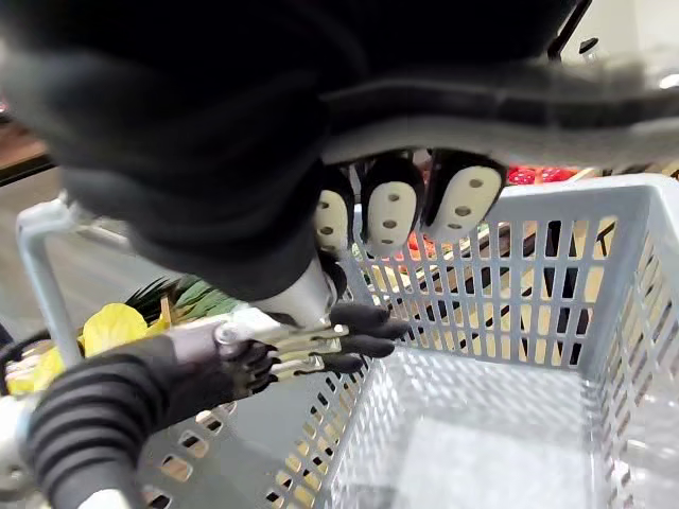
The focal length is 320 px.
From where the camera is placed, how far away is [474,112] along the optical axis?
0.200 feet

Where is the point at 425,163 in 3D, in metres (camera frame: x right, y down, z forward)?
(0.027, -0.030, 0.092)

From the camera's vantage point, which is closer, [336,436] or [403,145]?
[403,145]

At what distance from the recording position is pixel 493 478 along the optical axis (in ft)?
0.957

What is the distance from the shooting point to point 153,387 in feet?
0.580

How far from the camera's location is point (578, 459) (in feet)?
0.903

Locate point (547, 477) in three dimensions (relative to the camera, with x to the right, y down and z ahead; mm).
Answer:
(189, 184, 276)

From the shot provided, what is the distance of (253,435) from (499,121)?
0.270 meters

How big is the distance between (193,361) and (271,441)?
0.399 ft

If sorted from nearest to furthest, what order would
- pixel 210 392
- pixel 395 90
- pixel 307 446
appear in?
1. pixel 395 90
2. pixel 210 392
3. pixel 307 446

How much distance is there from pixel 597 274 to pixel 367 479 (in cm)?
28.0

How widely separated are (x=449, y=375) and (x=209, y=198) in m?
0.368

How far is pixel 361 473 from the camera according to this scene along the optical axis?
1.067 ft

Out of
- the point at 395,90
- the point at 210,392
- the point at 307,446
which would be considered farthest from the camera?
the point at 307,446

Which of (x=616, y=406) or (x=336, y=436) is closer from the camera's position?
(x=616, y=406)

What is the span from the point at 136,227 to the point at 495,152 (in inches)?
2.97

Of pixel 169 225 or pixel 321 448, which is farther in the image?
pixel 321 448

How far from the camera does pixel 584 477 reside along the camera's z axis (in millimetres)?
265

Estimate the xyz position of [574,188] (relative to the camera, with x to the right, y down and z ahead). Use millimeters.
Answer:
(164, -53, 215)

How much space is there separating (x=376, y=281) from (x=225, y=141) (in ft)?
1.001

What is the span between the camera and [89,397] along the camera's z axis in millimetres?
156

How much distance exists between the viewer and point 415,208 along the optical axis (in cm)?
8.7

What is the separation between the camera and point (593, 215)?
0.218 metres
